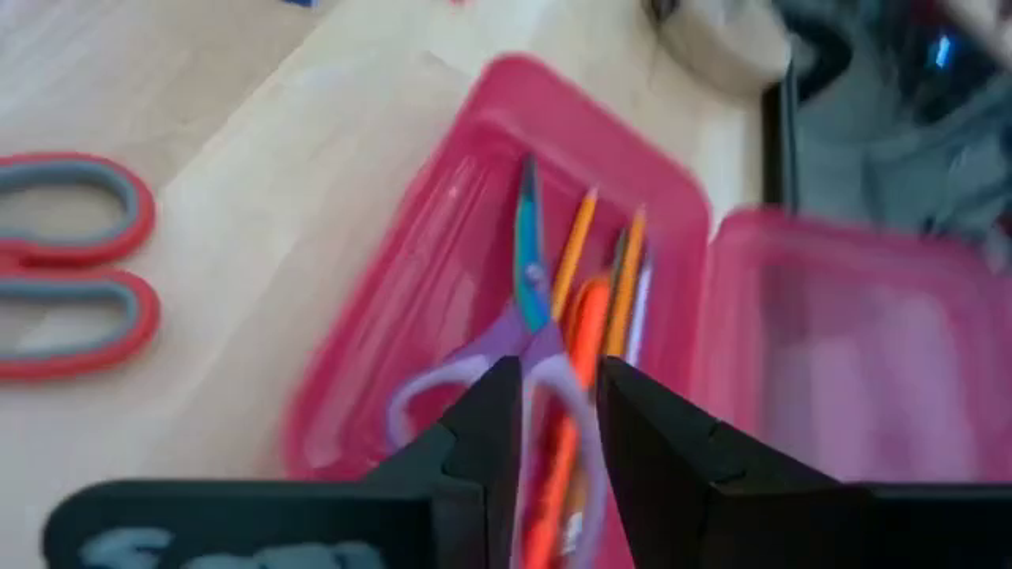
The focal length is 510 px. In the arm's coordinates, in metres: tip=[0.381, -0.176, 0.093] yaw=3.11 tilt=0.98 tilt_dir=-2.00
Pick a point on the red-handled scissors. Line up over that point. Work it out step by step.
Red-handled scissors: pixel (51, 271)
Where the gripper would land: (402, 456)
Error right in the picture ≈ -0.113 m
Error up in the picture ≈ 0.039 m
Picture right, in the arm's axes = (cos(yaw), sin(yaw)) = (cos(3.11), sin(3.11)) = (-1.000, 0.032)
Picture up, in the arm's axes = (-sin(yaw), cos(yaw)) = (-0.032, -1.000)
Move = error right * picture right + error up * picture up = -0.113 * (-1.000, 0.032) + 0.039 * (-0.032, -1.000) = (0.112, -0.043) m
Goal = tip + move = (0.381, -0.176) + (0.112, -0.043) = (0.493, -0.219) m
Distance to move = sqrt(0.112^2 + (-0.043)^2) = 0.120 m
Lined up already (within 0.02 m)? 0.120 >= 0.02, so no
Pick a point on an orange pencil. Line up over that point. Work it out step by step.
Orange pencil: pixel (589, 326)
Where the gripper would land: (402, 456)
Error right in the picture ≈ 0.072 m
Error up in the picture ≈ 0.059 m
Picture right, in the arm's axes = (cos(yaw), sin(yaw)) = (cos(3.11), sin(3.11)) = (-1.000, 0.032)
Picture up, in the arm's axes = (-sin(yaw), cos(yaw)) = (-0.032, -1.000)
Move = error right * picture right + error up * picture up = 0.072 * (-1.000, 0.032) + 0.059 * (-0.032, -1.000) = (-0.074, -0.057) m
Goal = tip + move = (0.381, -0.176) + (-0.074, -0.057) = (0.307, -0.233) m
Distance to move = sqrt((-0.074)^2 + (-0.057)^2) = 0.093 m
Lined up already (within 0.02 m)? 0.093 >= 0.02, so no
